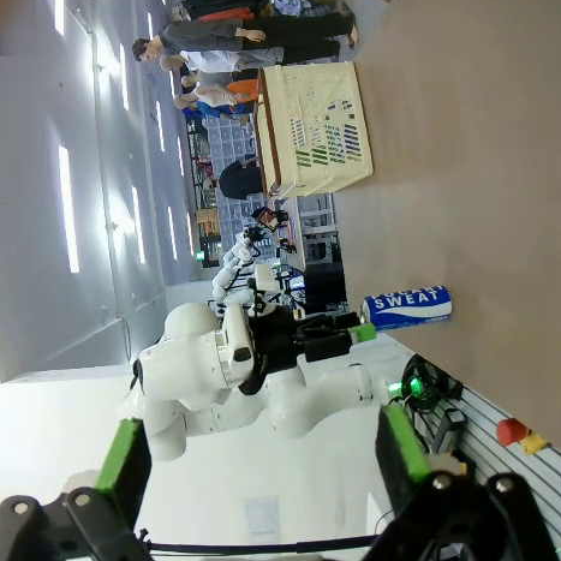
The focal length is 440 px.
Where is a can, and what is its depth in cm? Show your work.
Position in the image: (409, 305)
Opposite edges: (403, 290), (409, 326)
Size in the image = √((409 − 403)² + (326 − 290)²) = 36 px
Actual size ≈ 5.0 cm
Distance from the camera = focal length × actual size ÷ size in the image = 440 × 5.0 ÷ 36 = 61.1 cm
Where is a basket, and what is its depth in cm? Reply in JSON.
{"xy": [314, 130], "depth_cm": 80.8}
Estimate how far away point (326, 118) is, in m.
0.805
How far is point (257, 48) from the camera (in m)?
3.063
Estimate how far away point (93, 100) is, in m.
4.220
